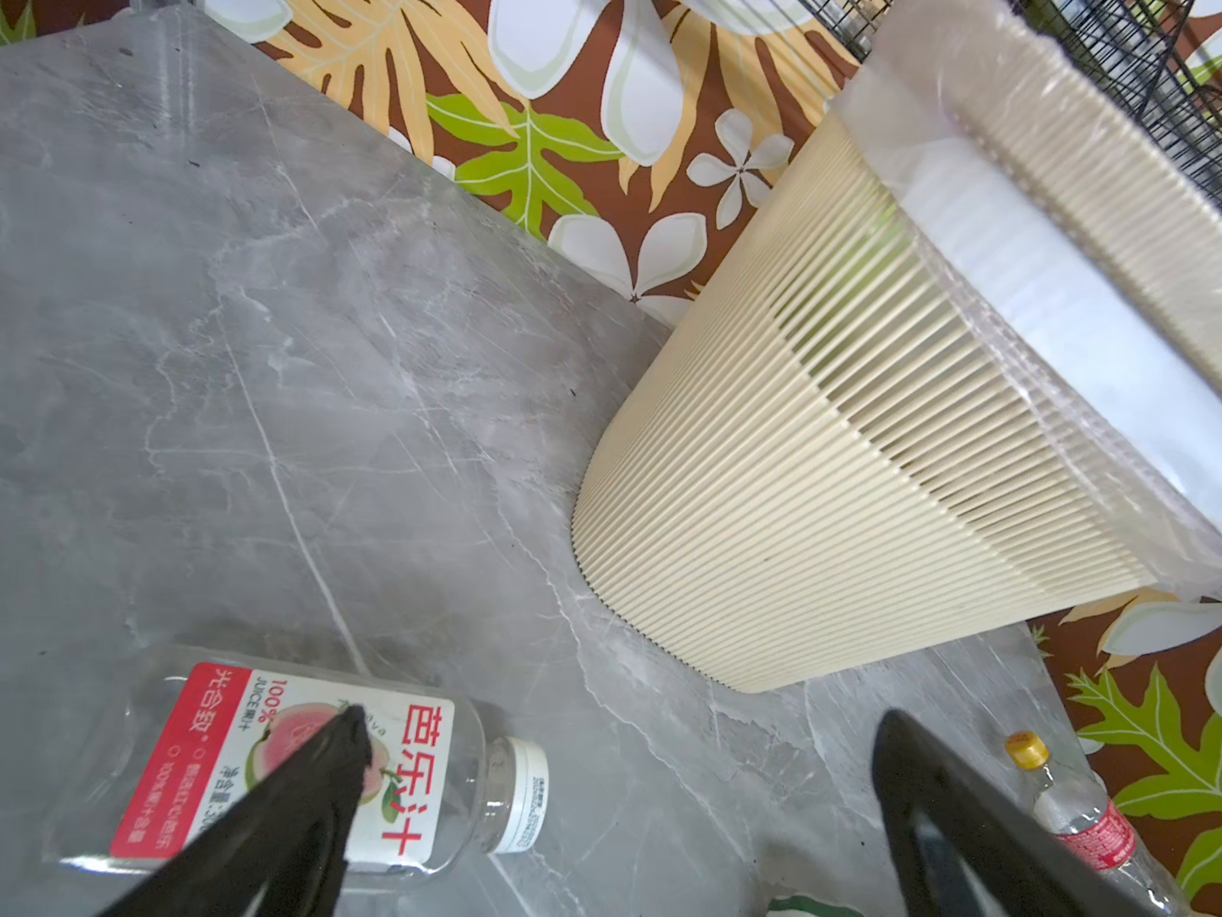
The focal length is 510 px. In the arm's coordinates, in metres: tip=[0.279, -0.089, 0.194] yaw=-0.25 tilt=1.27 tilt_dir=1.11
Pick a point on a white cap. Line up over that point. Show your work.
White cap: at (523, 795)
Spot straight below the gripper: (397, 842)
Gap right in the picture ≈ 0.047 m
Gap up in the picture ≈ 0.018 m
Picture right, in the arm's axes = (cos(yaw), sin(yaw)) = (cos(-0.25), sin(-0.25)) = (0.969, -0.247)
Picture up, in the arm's axes = (-sin(yaw), cos(yaw)) = (0.247, 0.969)
Move = gap right × picture right + gap up × picture up = 0.047 × (0.969, -0.247) + 0.018 × (0.247, 0.969) = (0.050, 0.006) m
New position = tip + move = (0.279, -0.089) + (0.050, 0.006) = (0.329, -0.083) m
Distance to move = √(0.050² + 0.006²) = 0.050 m
Lined up before moving (within 0.02 m)? 0.050 ≥ 0.02, so no
